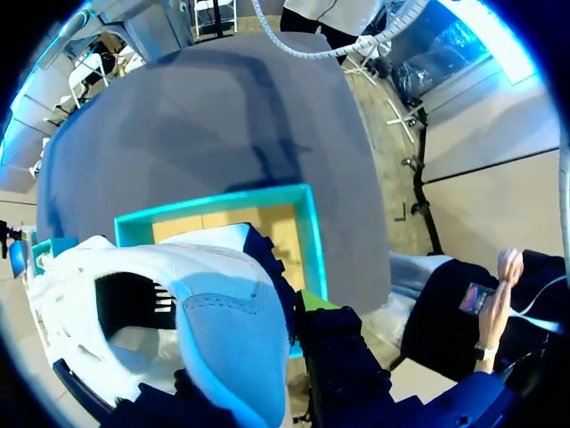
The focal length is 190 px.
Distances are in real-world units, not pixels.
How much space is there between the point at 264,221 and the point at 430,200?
1.411m

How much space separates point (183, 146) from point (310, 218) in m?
0.367

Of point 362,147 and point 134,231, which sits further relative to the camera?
point 362,147

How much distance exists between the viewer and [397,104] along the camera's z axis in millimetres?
1347

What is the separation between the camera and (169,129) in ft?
1.325

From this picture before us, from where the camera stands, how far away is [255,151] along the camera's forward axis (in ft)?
1.389

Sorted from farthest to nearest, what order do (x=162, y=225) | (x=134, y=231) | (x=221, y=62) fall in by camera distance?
(x=221, y=62) → (x=162, y=225) → (x=134, y=231)

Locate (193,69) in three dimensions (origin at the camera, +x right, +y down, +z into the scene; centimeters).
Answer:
(-28.9, -47.7, 41.4)

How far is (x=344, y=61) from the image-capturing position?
1.313m

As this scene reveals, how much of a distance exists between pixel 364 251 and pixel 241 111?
47.7 cm

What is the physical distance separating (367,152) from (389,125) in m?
1.289

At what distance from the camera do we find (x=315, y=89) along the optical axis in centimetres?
44.7

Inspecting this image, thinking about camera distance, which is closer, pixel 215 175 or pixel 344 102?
pixel 215 175

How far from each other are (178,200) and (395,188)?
1473 mm

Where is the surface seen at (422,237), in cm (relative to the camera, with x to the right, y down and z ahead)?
(122.2, 17.1, 132.3)

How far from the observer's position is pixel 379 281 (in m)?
0.443

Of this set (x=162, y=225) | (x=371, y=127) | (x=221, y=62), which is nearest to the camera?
(x=162, y=225)

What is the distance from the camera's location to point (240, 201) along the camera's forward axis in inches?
12.53

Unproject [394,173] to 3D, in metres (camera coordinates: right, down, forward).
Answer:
(0.893, -0.361, 1.305)

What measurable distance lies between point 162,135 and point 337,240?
0.538 meters

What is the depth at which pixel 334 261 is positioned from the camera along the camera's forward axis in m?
0.432

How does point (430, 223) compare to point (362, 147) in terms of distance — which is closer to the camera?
point (362, 147)

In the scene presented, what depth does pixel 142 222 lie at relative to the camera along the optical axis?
0.330 meters
